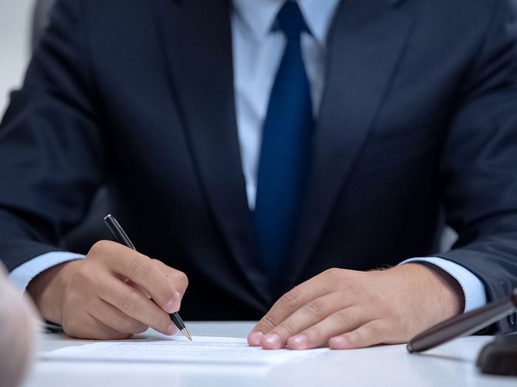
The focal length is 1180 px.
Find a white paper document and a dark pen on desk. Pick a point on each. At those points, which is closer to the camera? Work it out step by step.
White paper document: pixel (180, 351), depth: about 94.2 cm
Dark pen on desk: pixel (129, 244), depth: about 109.7 cm
Depths: 94.2 < 109.7
Closer: white paper document
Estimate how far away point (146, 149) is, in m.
1.493
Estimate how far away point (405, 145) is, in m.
1.490
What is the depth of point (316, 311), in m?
1.029
